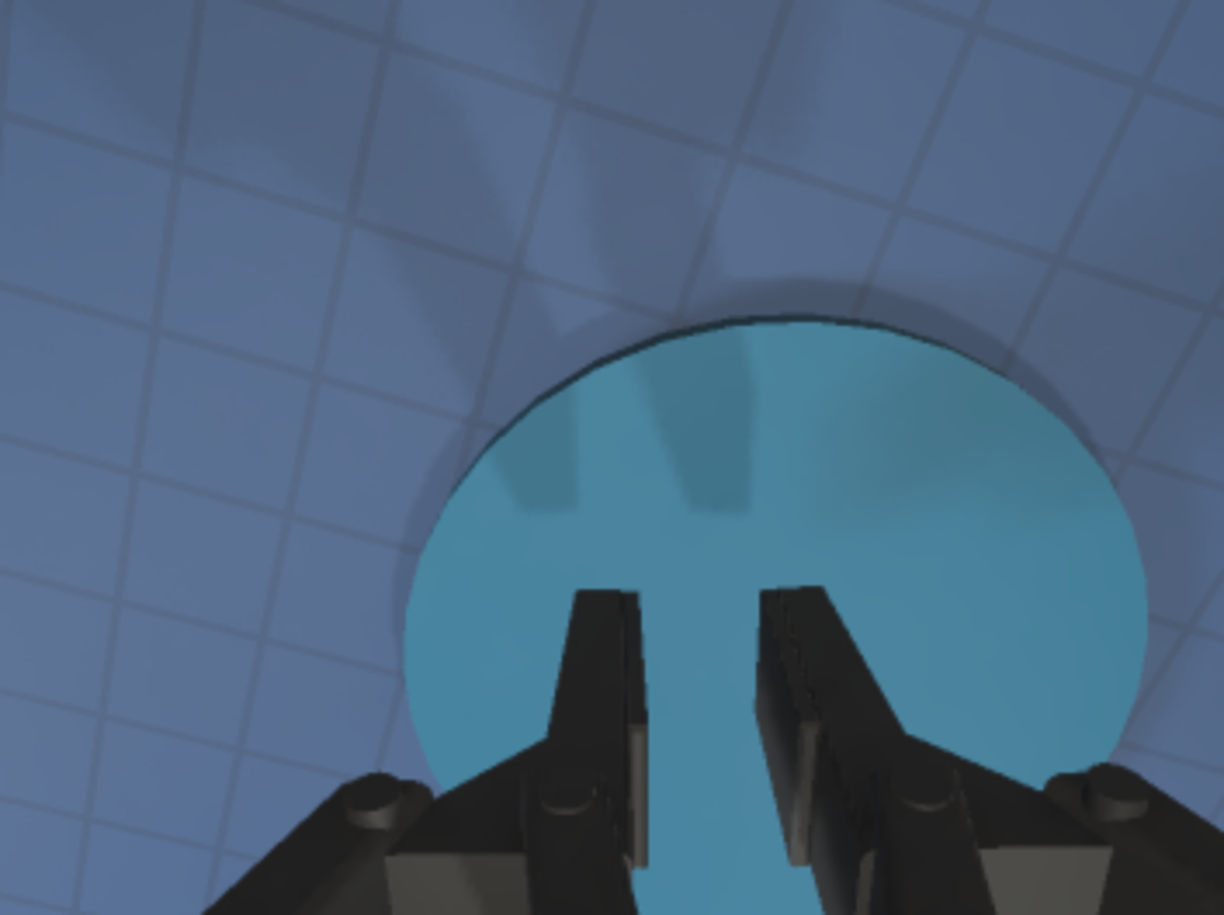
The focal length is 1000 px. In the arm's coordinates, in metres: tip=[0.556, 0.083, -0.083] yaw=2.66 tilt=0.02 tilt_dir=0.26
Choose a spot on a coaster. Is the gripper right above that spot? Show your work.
Coaster: at (740, 500)
Going straight down, the gripper lands at: (688, 579)
Offset right in the picture ≈ 0.006 m
Offset up in the picture ≈ 0.011 m
Picture right, in the arm's axes = (cos(yaw), sin(yaw)) = (cos(2.66), sin(2.66)) = (-0.886, 0.463)
Picture up, in the arm's axes = (-sin(yaw), cos(yaw)) = (-0.463, -0.886)
Move = offset right * picture right + offset up * picture up = 0.006 * (-0.886, 0.463) + 0.011 * (-0.463, -0.886) = (-0.010, -0.007) m
New position = tip + move = (0.556, 0.083) + (-0.010, -0.007) = (0.546, 0.076) m
Distance to move = sqrt((-0.010)^2 + (-0.007)^2) = 0.012 m
Lined up (within 0.02 m)? 0.012 < 0.02, so yes
